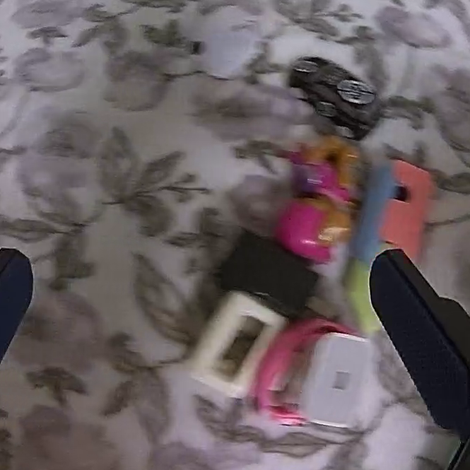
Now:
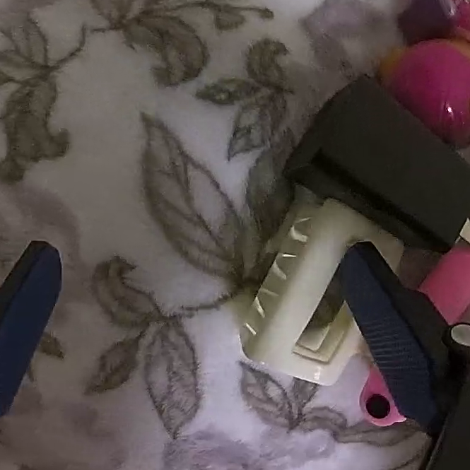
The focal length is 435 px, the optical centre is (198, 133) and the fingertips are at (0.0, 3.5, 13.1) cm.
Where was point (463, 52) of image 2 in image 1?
[315, 205]
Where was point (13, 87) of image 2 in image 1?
[59, 236]
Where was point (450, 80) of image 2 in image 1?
[304, 224]
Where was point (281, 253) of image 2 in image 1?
[211, 324]
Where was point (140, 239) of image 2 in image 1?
[134, 322]
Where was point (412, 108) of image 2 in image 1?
[281, 243]
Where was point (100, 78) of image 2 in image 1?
[110, 232]
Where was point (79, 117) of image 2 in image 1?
[99, 254]
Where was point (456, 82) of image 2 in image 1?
[307, 225]
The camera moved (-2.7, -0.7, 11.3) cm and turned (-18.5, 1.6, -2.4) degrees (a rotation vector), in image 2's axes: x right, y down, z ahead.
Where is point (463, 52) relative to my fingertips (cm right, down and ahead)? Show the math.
Same point in image 1: (315, 205)
Lens distortion: too large to triangulate
Estimated depth ≈ 11.7 cm
Right of the camera ≈ 8.3 cm
Down from the camera ≈ -2.5 cm
From the fingertips = (right, down, depth) - fingertips = (8.3, -2.5, 11.7) - (0.0, 3.5, 13.1) = (8.3, -6.0, -1.4) cm
Would closing now pinch that exact spot? no
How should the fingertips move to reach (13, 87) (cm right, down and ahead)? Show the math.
Same point in image 1: (59, 236)
Lens distortion: noticeable, but triangulation still works here
Without the rotation = (59, 236) rotated by (18.5, -1.6, 2.4) degrees = (47, 88)
Disparity in x = 47 - 13 = 34 px
Pixels from centre = 47 - 198 = -151 px
Depth = (focal length · move right - pixels from centre · move ahead) / disparity = (435 · (-2.7) - (-151) · 11.3) / 34 = (-1174.5 - (-1706.3)) / 34 = 531.8 / 34 = 15.6 cm
Right of the camera ≈ -7.2 cm
Down from the camera ≈ -1.8 cm
From the fingertips = (right, down, depth) - fingertips = (-7.2, -1.8, 15.6) - (0.0, 3.5, 13.1) = (-7.2, -5.3, 2.5) cm
Would closing now pinch that exact spot? no
